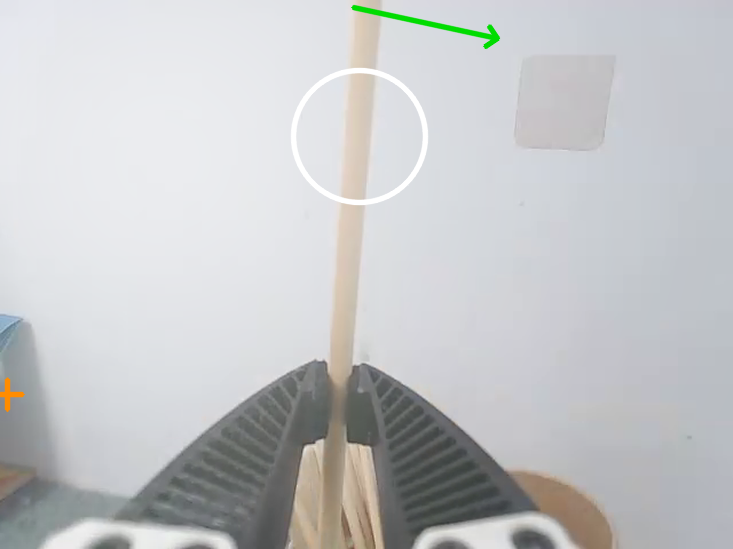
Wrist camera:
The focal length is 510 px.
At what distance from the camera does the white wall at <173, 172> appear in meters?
0.421
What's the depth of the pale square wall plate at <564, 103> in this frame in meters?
0.333
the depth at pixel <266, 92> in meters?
0.382
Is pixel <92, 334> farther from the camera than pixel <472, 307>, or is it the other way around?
pixel <92, 334>
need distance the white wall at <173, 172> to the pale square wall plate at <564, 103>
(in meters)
0.300
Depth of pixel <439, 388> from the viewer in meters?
0.405
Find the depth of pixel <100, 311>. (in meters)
0.483
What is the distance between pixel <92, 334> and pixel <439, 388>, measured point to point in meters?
0.333
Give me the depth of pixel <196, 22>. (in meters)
0.382
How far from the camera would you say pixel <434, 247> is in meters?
0.378
